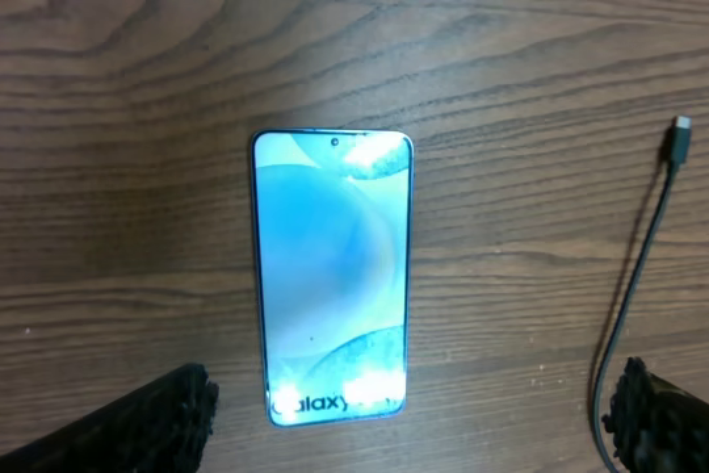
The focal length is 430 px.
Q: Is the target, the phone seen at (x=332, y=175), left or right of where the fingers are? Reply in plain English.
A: To bring the tool in line with the phone seen at (x=332, y=175), nudge it left.
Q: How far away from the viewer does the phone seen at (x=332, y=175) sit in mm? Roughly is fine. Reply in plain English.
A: The range from the camera to the phone seen at (x=332, y=175) is 201 millimeters.
